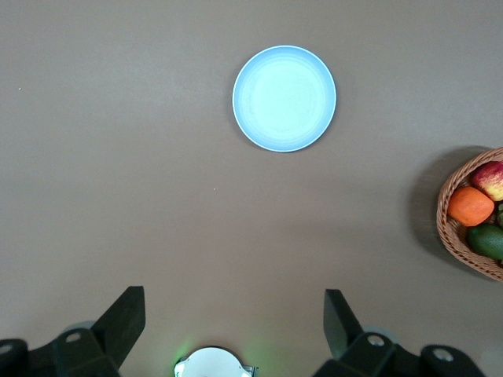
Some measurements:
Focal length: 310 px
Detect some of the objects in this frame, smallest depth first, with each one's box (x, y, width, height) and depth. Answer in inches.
1. orange fruit: [447, 186, 47, 40]; 22.0 in
2. green avocado: [467, 223, 36, 37]; 23.2 in
3. light blue plate: [233, 46, 103, 106]; 23.6 in
4. brown wicker basket: [436, 147, 67, 135]; 24.2 in

